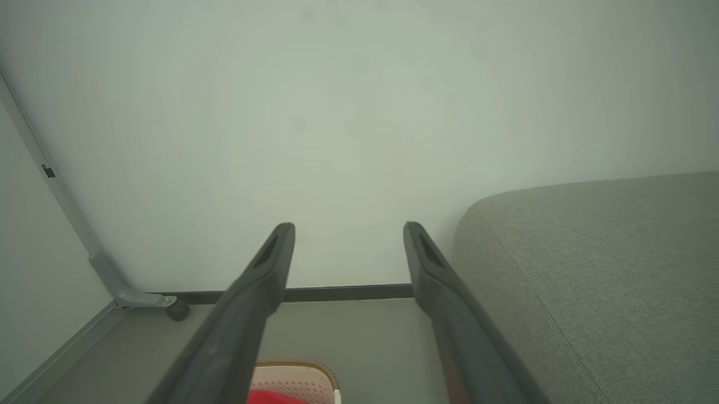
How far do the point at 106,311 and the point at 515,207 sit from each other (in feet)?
3.57

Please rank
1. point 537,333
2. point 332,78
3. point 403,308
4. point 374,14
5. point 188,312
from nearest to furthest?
point 537,333
point 374,14
point 332,78
point 403,308
point 188,312

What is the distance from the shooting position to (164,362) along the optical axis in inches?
25.96

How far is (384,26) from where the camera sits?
18.21 inches

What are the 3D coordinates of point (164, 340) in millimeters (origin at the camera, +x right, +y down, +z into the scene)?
(-533, 322, 729)

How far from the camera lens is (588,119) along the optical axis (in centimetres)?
49.6

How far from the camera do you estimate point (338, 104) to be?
533 mm

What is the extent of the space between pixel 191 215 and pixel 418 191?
56.6 centimetres

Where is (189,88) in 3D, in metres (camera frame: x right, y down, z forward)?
(-0.345, -0.273, 0.544)

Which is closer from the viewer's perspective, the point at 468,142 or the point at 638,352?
the point at 638,352

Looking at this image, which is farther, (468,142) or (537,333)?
(468,142)

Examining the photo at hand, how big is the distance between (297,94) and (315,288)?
0.50 metres

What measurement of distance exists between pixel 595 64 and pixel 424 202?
383 millimetres

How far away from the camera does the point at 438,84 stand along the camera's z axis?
19.60 inches

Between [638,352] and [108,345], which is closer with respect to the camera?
[638,352]

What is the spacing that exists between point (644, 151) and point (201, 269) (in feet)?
3.52

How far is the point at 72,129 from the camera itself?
23.92 inches

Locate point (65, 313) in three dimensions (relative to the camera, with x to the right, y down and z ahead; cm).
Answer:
(-76.1, 23.6, 66.4)

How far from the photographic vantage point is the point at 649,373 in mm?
198

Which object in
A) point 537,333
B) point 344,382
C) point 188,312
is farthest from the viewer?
point 188,312

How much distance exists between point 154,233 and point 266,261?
0.83 meters

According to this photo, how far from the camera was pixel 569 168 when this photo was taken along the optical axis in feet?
1.79

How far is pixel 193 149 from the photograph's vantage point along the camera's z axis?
1.994 ft
